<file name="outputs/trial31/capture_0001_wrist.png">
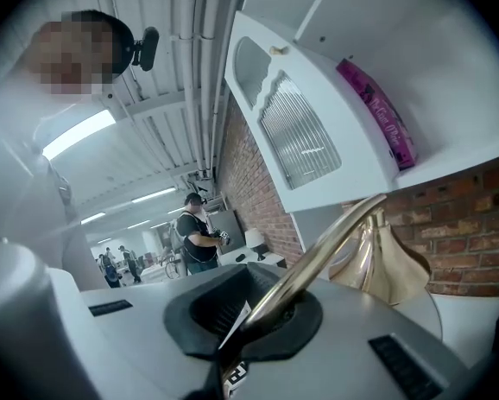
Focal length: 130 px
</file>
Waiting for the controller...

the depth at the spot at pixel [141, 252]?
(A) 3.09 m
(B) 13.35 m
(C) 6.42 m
(A)
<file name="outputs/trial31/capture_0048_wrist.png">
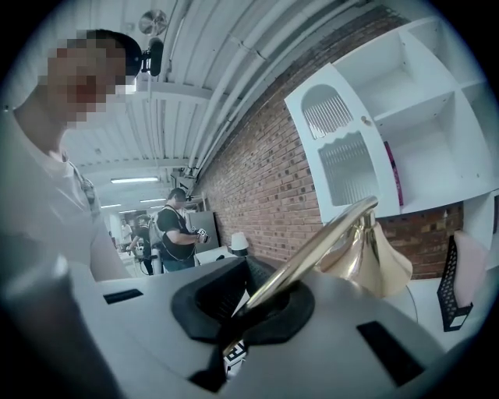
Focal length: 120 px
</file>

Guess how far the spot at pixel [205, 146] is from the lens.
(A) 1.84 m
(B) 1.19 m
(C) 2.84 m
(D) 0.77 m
(A)
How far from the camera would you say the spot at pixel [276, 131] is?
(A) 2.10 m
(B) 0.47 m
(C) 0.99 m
(C)
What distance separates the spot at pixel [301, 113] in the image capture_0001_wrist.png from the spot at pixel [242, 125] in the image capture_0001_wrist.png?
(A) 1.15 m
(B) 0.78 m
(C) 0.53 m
(A)
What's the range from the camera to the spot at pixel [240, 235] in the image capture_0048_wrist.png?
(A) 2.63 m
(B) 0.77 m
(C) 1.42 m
(C)
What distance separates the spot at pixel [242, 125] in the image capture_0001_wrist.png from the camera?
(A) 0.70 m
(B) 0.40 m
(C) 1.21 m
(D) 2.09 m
(C)
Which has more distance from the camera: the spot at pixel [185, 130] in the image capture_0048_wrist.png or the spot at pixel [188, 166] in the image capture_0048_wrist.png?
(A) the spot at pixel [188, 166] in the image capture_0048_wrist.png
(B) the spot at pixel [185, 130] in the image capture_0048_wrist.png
(A)
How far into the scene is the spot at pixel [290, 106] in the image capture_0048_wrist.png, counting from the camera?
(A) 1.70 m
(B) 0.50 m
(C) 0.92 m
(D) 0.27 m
(B)
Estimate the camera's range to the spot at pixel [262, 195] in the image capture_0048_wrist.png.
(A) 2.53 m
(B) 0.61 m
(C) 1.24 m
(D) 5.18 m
(C)
